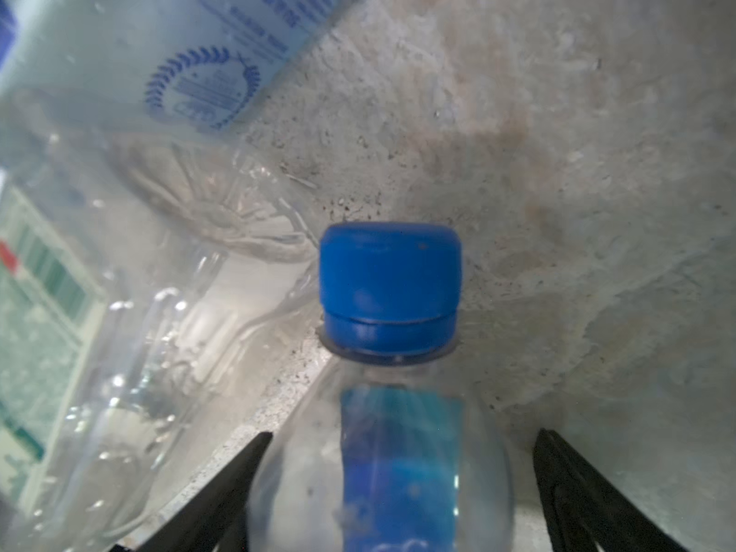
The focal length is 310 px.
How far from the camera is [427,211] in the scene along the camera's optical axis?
0.09 meters

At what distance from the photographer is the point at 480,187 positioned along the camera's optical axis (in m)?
0.09

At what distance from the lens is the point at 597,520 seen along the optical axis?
59 mm

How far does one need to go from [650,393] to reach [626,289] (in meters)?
0.03

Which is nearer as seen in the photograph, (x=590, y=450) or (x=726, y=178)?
(x=726, y=178)

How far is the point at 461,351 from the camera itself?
0.316 ft

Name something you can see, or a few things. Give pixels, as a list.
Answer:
- clear blue-capped bottle (390,287)

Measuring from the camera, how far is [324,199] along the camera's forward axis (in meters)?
0.10

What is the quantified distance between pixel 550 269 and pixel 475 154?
37 millimetres

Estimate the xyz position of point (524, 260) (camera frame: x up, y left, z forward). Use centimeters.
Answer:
(0.4, -4.5, 8.5)

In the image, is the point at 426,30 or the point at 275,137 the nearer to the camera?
the point at 426,30

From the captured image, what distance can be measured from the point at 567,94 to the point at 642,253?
4.4 cm

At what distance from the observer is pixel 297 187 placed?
107mm

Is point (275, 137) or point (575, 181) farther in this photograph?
point (275, 137)

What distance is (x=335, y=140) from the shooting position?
0.327 ft

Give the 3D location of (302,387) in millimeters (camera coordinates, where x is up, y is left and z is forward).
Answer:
(-39, 23, 122)

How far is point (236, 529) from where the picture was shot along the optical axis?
0.280ft

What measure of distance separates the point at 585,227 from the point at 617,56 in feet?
0.13
